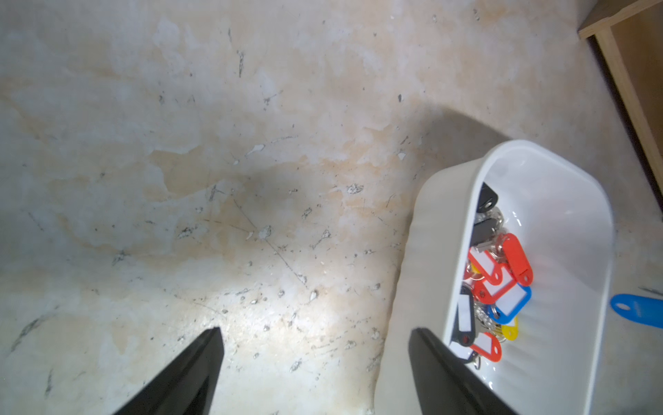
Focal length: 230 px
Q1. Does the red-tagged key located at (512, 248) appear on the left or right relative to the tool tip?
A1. Right.

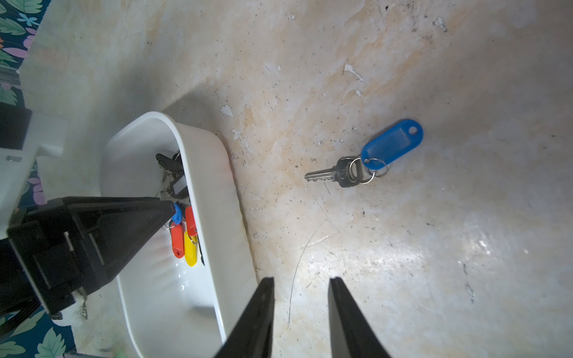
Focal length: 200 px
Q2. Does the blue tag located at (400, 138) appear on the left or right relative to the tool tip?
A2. Right.

